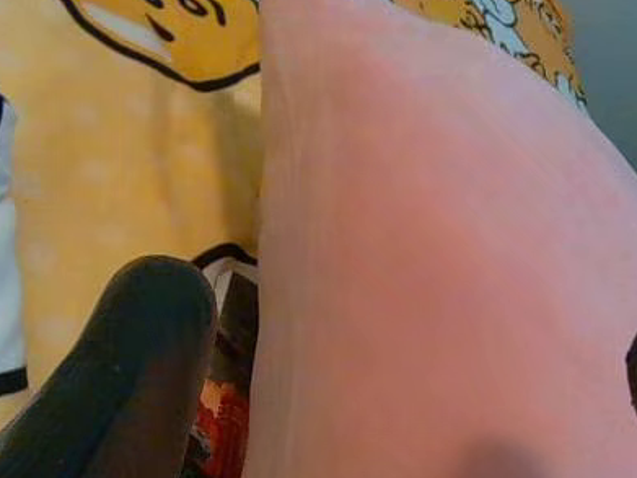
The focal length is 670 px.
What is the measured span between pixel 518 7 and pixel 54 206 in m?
0.859

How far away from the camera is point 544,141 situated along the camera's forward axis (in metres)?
0.214

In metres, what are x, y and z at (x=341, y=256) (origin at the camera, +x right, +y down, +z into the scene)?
(0.007, 0.005, 0.185)

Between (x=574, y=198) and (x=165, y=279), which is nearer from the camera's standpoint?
(x=165, y=279)

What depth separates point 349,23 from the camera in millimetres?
244

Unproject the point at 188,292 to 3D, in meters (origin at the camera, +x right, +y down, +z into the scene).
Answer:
(-0.018, 0.008, 0.093)

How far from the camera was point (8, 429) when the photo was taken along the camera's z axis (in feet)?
0.216

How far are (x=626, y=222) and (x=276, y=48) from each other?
0.142 m

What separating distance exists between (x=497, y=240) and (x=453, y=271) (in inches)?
0.65

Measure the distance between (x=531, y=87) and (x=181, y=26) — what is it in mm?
189

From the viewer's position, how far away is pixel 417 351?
0.156 m

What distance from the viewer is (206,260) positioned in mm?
267

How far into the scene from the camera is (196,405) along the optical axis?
0.309ft

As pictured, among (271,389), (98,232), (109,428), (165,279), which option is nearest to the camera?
(109,428)

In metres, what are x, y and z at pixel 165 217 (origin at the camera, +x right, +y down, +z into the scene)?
(-0.060, -0.008, 0.265)

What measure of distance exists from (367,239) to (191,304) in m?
0.096

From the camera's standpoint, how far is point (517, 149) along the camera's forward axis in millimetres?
204

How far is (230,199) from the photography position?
0.299m

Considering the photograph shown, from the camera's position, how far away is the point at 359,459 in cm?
14.7

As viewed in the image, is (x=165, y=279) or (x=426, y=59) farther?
(x=426, y=59)

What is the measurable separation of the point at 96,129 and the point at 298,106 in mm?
85

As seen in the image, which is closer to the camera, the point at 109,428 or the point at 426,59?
the point at 109,428

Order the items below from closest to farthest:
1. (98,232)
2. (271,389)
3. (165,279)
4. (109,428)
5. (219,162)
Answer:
(109,428) → (165,279) → (271,389) → (98,232) → (219,162)
